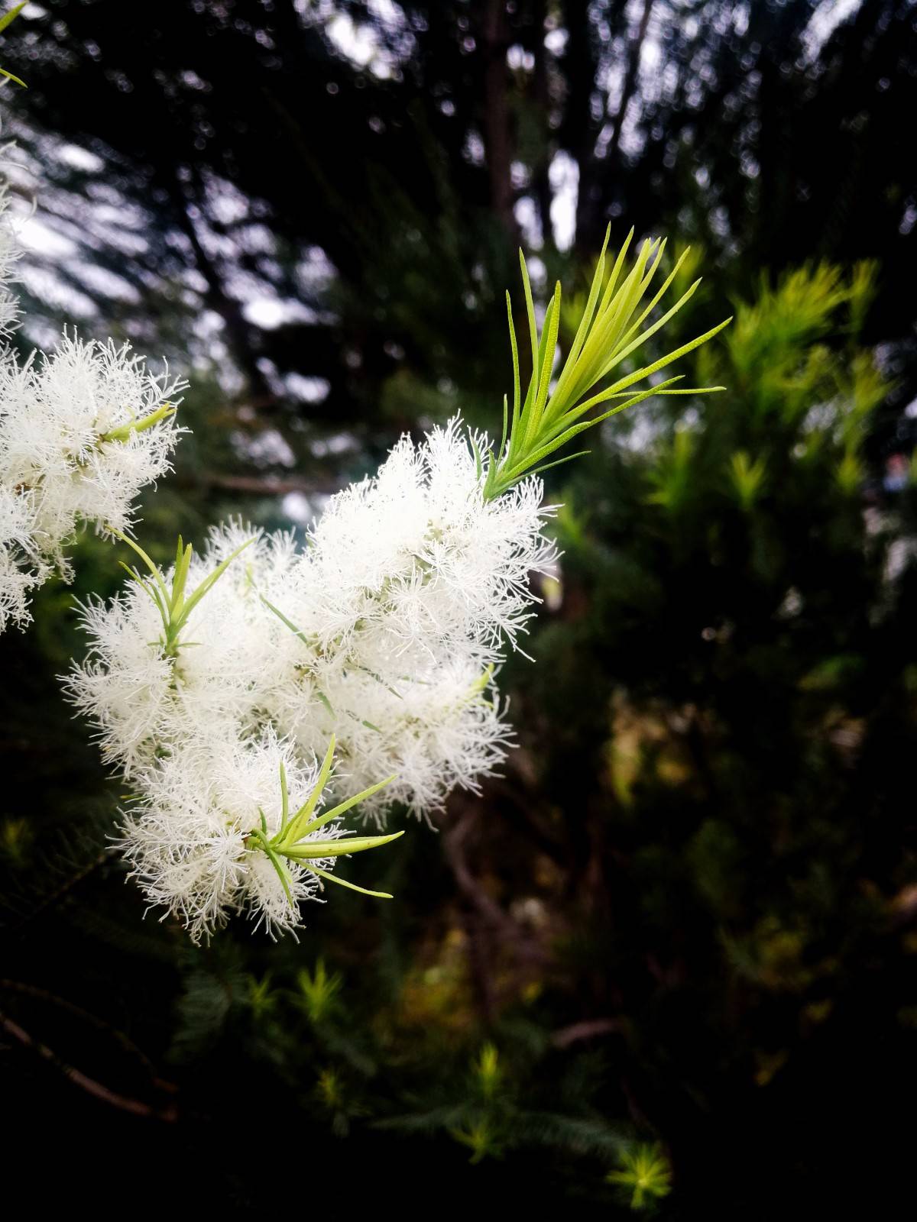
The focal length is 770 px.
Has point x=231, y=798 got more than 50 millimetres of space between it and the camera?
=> yes
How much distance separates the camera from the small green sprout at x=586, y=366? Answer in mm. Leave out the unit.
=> 91
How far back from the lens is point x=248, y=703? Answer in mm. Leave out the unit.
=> 109
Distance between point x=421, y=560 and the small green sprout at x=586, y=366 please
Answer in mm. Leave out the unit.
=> 32
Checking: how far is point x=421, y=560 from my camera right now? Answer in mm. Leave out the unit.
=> 102
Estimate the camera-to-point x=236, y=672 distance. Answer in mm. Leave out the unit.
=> 109
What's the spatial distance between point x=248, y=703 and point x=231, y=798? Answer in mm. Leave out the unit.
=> 15
